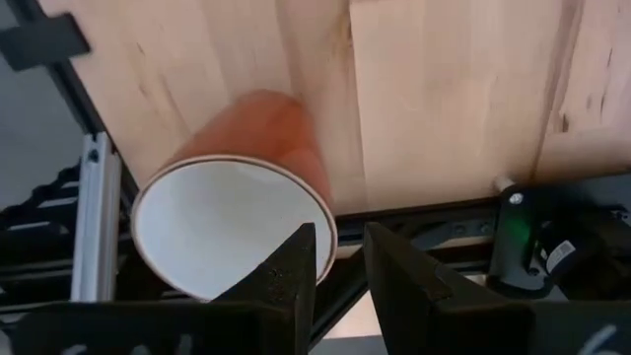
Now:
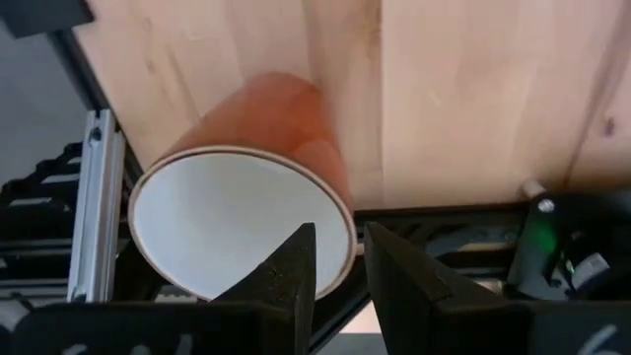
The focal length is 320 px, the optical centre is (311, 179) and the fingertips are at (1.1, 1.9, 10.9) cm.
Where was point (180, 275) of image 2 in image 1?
[181, 277]
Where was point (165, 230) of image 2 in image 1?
[165, 234]
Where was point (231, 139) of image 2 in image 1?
[223, 149]
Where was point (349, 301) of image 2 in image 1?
[335, 301]
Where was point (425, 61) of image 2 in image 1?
[394, 73]
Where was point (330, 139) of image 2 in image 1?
[313, 147]
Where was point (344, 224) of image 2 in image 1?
[328, 227]
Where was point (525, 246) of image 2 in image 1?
[501, 238]
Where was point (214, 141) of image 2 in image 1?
[207, 151]
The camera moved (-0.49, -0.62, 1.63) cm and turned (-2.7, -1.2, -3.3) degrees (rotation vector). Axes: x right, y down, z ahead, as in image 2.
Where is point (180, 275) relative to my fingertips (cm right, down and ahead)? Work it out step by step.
Same point in image 1: (181, 277)
Lens distortion: small
Without the rotation = (181, 277) rotated by (2.7, 1.2, 3.3) degrees = (185, 253)
Parallax in y = 253 - 275 = -22 px
Pixels from centre = 253 - 179 = 74 px
Depth = (focal length * move down - pixels from centre * move ahead) / parallax = (320 * (-0.62) - 74 * 1.63) / (-22) = (-198.4 - 120.62) / (-22) = -319.02 / (-22) = 14.5 cm
Right of the camera = (x - centre x) * depth / focal length = (180 - 311) * 14.5 / 320 = -5.9 cm
Down from the camera = (y - centre y) * depth / focal length = (275 - 179) * 14.5 / 320 = 4.3 cm
From the fingertips = (right, down, depth) - fingertips = (-5.9, 4.3, 14.5) - (1.1, 1.9, 10.9) = (-7.0, 2.4, 3.6) cm
Between the fingers? no
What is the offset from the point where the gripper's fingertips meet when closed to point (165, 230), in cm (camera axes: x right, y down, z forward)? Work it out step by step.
Same point in image 1: (165, 234)
Lens distortion: small
Without the rotation = (165, 234) rotated by (2.7, 1.2, 3.3) degrees = (171, 210)
Parallax in y = 210 - 230 = -20 px
Pixels from centre = 210 - 179 = 31 px
Depth = (focal length * move down - pixels from centre * move ahead) / parallax = (320 * (-0.62) - 31 * 1.63) / (-20) = (-198.4 - 50.53) / (-20) = -248.93 / (-20) = 12.4 cm
Right of the camera = (x - centre x) * depth / focal length = (165 - 311) * 12.4 / 320 = -5.7 cm
Down from the camera = (y - centre y) * depth / focal length = (230 - 179) * 12.4 / 320 = 2.0 cm
From the fingertips = (right, down, depth) - fingertips = (-5.7, 2.0, 12.4) - (1.1, 1.9, 10.9) = (-6.8, 0.1, 1.5) cm
Between the fingers? no
